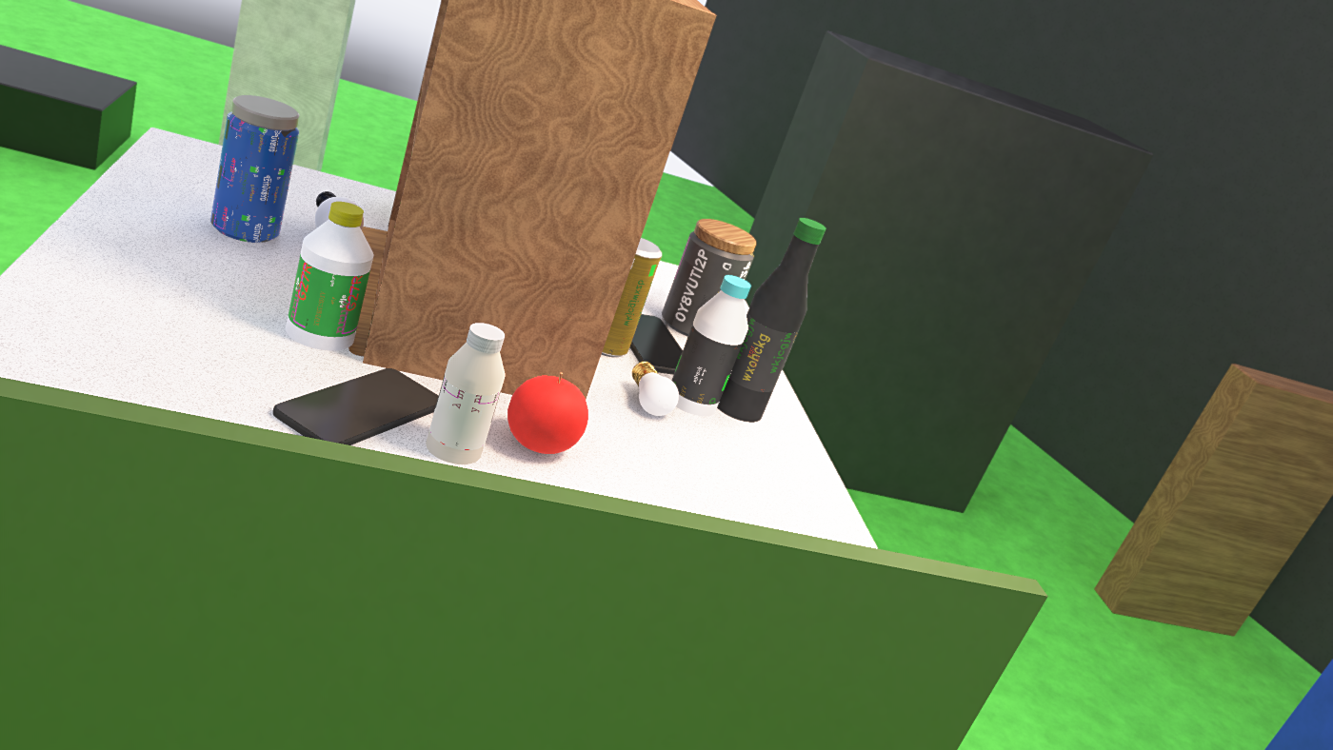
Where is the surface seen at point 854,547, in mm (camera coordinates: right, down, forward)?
(137, 126, 785)

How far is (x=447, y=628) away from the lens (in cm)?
74.3

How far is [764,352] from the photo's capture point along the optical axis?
117.2cm

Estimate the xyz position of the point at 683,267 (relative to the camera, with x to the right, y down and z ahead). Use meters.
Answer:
(0.021, -0.135, 1.359)

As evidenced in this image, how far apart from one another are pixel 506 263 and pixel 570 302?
2.92 inches

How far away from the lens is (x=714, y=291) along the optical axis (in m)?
1.346

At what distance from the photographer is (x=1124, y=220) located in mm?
3774

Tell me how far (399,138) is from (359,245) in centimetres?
401.7

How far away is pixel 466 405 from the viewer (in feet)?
2.996

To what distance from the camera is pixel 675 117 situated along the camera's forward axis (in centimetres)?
97.9

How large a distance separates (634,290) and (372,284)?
11.56 inches

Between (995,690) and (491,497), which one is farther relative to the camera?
(995,690)

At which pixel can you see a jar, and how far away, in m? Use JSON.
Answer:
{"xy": [706, 269], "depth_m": 1.336}

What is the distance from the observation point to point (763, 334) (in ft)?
3.822

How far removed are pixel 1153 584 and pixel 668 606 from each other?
266.3 cm

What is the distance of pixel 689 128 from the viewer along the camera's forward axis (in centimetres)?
617.8

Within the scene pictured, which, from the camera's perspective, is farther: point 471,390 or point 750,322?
point 750,322

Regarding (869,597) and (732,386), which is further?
(732,386)
